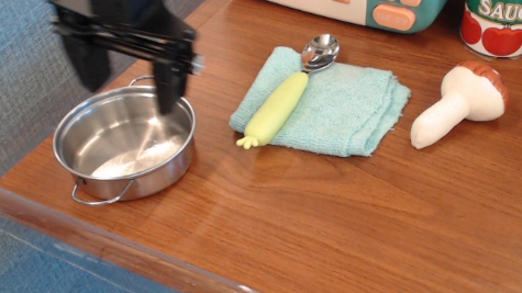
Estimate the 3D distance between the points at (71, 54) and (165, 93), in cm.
6.7
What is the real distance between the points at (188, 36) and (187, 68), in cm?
2.5
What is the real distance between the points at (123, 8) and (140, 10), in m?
0.014
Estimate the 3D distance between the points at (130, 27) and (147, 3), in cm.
2.1
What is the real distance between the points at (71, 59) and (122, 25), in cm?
5.7
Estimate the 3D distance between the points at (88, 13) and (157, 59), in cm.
5.1
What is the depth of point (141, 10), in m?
0.413
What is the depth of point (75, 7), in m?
0.419
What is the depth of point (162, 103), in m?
0.446
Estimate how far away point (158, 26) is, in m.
0.413
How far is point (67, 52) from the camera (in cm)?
43.8
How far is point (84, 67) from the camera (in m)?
0.444
